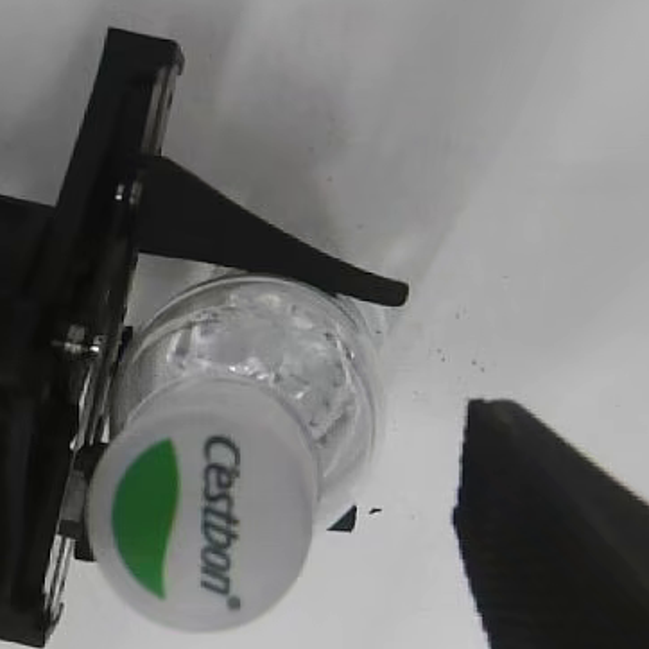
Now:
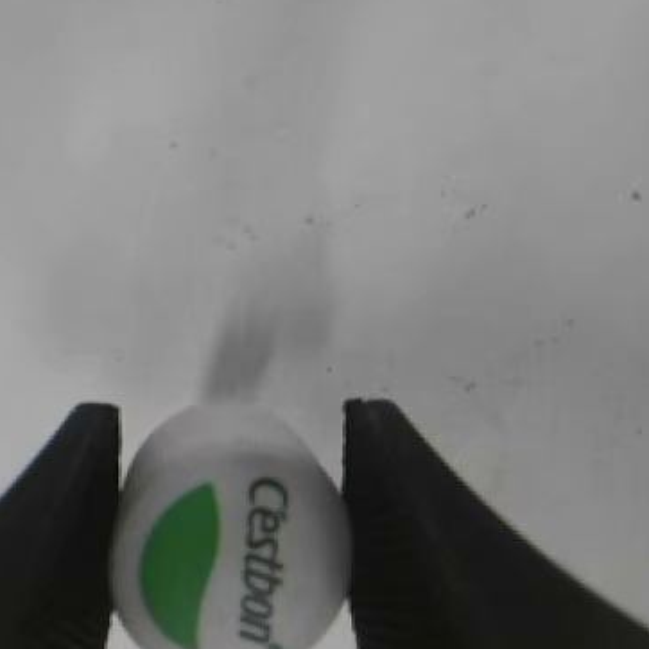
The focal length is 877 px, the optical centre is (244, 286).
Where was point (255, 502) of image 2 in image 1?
moved
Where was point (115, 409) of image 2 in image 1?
on the gripper
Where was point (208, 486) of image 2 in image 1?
moved
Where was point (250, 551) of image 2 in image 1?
moved
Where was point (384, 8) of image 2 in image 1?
out of view
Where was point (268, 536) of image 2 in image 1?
moved
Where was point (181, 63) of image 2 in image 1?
out of view
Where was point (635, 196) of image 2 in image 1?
out of view
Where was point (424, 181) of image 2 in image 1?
out of view
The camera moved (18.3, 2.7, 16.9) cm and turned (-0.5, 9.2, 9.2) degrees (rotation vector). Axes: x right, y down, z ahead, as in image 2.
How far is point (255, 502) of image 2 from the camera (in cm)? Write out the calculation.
Match in image 1: it moved, so can't triangulate
Depth by eye: about 10.0 cm
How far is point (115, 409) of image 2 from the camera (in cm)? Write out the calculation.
Match in image 1: it moves with the camera, so can't triangulate
Depth by eye: about 11.6 cm
